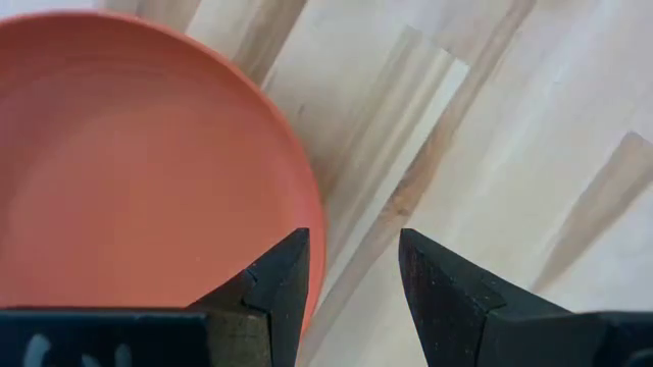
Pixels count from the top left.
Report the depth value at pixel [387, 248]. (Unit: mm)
187 millimetres
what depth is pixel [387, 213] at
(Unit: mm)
183 millimetres
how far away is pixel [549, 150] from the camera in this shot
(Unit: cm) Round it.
18 centimetres
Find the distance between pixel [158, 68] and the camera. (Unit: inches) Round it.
6 inches
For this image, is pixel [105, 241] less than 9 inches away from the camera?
yep
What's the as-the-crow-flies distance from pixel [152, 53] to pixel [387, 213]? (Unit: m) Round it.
0.14 metres
